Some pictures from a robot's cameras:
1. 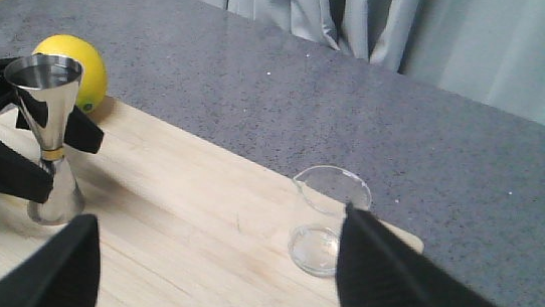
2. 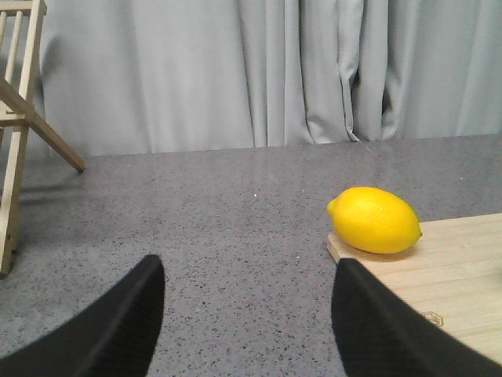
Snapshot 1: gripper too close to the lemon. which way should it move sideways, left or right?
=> right
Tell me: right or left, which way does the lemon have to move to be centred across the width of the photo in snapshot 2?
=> left
